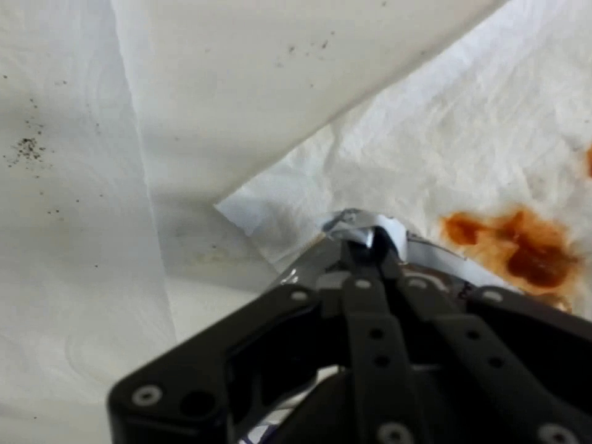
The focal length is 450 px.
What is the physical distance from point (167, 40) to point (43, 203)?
0.106m

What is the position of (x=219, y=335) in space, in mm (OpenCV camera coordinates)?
(-18, 26, 104)

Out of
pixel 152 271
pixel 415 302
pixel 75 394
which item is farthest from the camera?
pixel 75 394

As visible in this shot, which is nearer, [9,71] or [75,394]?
[9,71]

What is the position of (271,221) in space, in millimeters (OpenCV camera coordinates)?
(-12, 0, 224)

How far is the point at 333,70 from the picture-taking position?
0.185 meters

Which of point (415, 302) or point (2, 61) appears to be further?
point (2, 61)

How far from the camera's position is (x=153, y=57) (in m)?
0.183

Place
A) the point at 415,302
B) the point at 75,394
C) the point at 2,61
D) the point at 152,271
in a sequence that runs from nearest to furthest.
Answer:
the point at 415,302 < the point at 2,61 < the point at 152,271 < the point at 75,394

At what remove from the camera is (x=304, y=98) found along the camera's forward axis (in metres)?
0.191

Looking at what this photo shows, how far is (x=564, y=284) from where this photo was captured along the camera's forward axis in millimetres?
240

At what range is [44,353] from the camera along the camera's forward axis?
277mm

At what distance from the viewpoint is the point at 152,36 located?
7.03 inches

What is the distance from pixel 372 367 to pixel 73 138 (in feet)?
0.574

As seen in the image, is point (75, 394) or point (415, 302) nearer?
point (415, 302)

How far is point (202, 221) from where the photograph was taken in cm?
22.4

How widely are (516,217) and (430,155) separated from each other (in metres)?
0.056

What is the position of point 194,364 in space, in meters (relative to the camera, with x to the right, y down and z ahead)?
(-0.021, 0.030, 0.094)

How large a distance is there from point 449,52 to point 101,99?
0.145m

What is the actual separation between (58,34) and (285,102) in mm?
95

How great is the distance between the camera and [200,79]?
18.7 centimetres

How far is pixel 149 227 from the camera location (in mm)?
226

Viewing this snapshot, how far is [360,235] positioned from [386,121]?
0.195 ft
